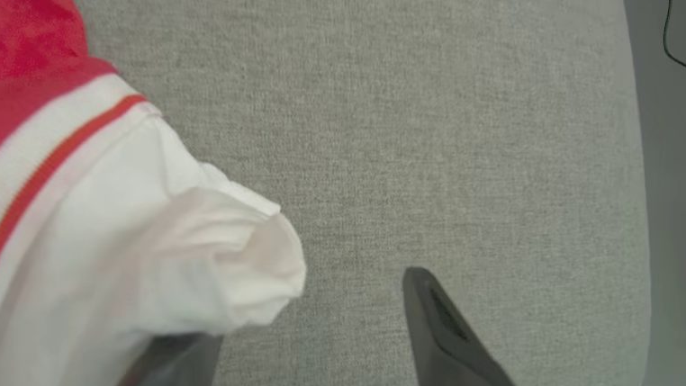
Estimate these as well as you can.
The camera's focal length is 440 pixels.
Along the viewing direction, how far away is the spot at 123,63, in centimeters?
Roughly 13.6 centimeters from the viewpoint.

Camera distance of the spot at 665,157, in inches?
Roughly 34.2 inches.

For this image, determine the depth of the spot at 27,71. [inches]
Around 4.7 inches.

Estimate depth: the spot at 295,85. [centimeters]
It's about 16.0 centimeters away.

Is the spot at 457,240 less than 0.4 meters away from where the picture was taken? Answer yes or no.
Yes.

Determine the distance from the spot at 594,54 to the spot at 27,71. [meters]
They're about 0.237 meters apart.

